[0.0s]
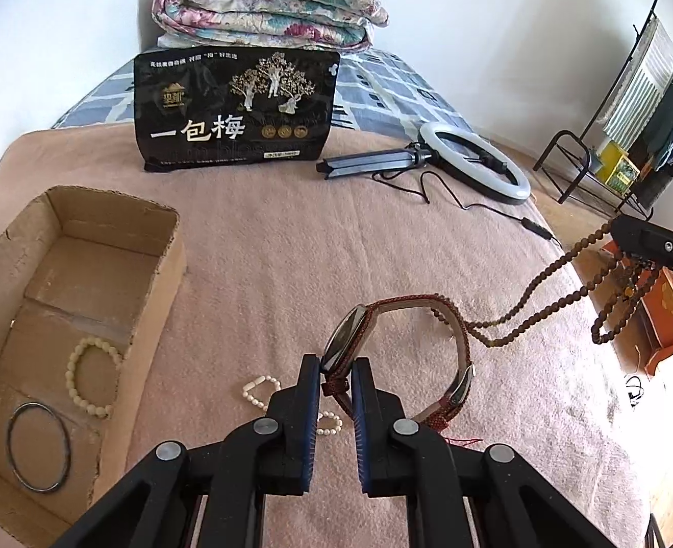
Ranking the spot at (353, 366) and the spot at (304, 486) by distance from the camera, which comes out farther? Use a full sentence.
Comparing the spot at (304, 486) and the spot at (353, 366), the more distant object is the spot at (353, 366).
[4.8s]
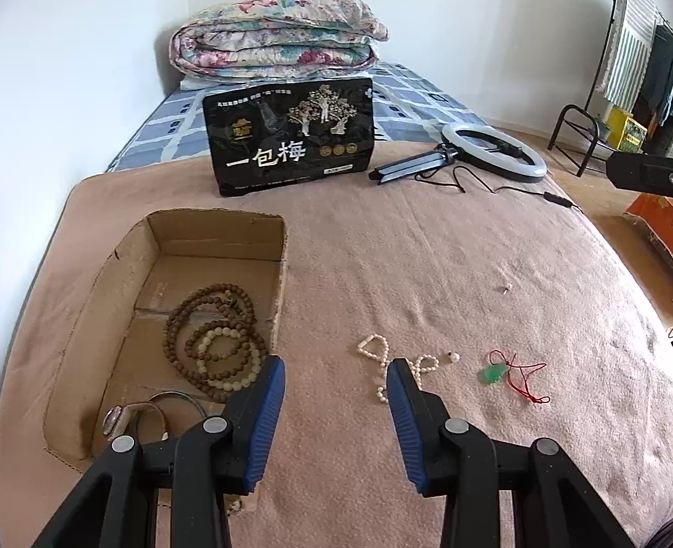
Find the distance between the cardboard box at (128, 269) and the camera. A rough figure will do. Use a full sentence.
In camera coordinates, the cardboard box at (128, 269) has a depth of 27 cm.
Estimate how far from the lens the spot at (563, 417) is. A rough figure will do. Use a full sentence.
Seen from the camera, the spot at (563, 417) lies at a depth of 23 cm.
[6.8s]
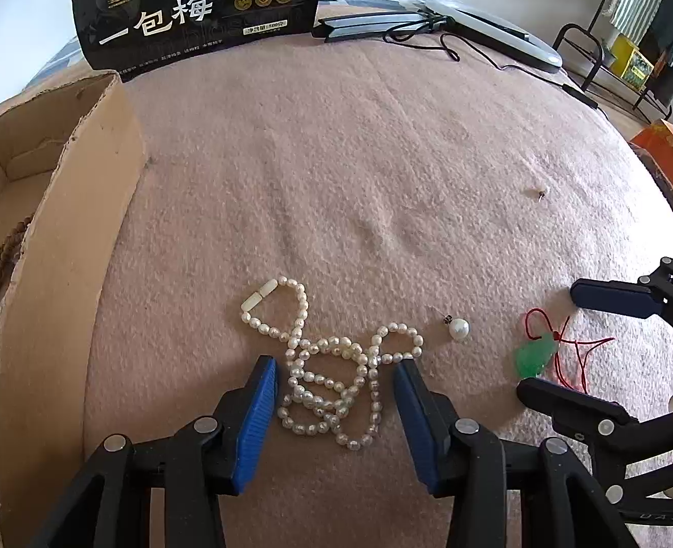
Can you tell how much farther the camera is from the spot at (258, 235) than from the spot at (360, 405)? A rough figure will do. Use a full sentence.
Seen from the camera, the spot at (258, 235) lies further off than the spot at (360, 405) by about 3 cm.
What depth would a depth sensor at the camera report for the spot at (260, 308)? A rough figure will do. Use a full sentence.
Measured from the camera, the spot at (260, 308) is 13 cm away.
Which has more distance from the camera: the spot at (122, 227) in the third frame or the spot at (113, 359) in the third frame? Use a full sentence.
Of the pair the spot at (113, 359) in the third frame and the spot at (122, 227) in the third frame, the one farther out is the spot at (122, 227) in the third frame.
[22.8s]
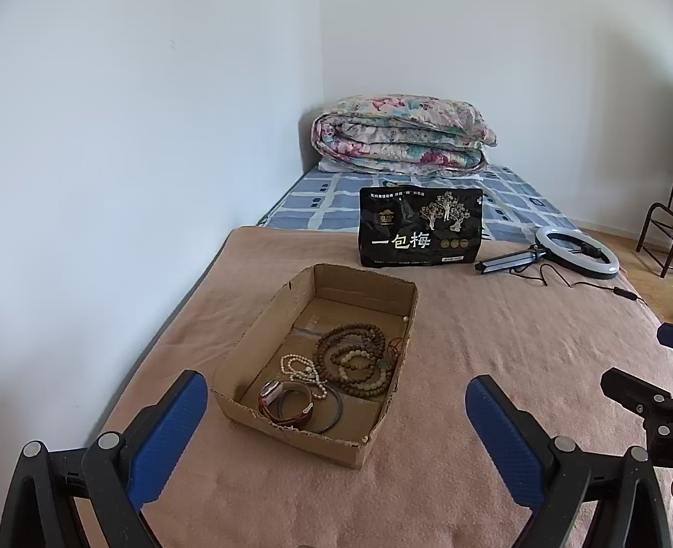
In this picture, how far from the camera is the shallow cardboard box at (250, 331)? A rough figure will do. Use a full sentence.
From where the picture was taken, the shallow cardboard box at (250, 331) is about 36 cm away.
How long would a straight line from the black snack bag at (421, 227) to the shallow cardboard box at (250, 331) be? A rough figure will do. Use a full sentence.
distance from the black snack bag at (421, 227) to the shallow cardboard box at (250, 331) is roughly 36 cm
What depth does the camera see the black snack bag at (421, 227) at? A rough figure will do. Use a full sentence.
The black snack bag at (421, 227) appears at a camera distance of 56 cm.
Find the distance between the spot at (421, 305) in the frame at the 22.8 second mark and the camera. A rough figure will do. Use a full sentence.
The spot at (421, 305) in the frame at the 22.8 second mark sits 49 cm from the camera.
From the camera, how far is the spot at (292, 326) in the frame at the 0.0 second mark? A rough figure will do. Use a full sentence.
The camera sees the spot at (292, 326) in the frame at the 0.0 second mark at a depth of 25 cm.
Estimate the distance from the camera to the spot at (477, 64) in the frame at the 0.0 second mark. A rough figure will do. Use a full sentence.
The spot at (477, 64) in the frame at the 0.0 second mark is at a depth of 131 cm.
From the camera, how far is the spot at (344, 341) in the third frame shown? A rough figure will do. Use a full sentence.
The distance between the lens and the spot at (344, 341) in the third frame shown is 12 cm.
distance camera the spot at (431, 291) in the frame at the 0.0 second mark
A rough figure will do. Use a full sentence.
The camera sees the spot at (431, 291) in the frame at the 0.0 second mark at a depth of 31 cm.
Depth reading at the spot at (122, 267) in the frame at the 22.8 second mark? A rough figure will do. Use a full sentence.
The picture puts the spot at (122, 267) in the frame at the 22.8 second mark at a depth of 37 cm.
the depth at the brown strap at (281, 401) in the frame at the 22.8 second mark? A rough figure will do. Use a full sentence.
Looking through the camera, the brown strap at (281, 401) in the frame at the 22.8 second mark is about 33 cm away.
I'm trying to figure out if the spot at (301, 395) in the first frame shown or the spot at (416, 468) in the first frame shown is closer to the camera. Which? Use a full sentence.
The spot at (301, 395) in the first frame shown and the spot at (416, 468) in the first frame shown differ in depth, and the closer of them is the spot at (416, 468) in the first frame shown.
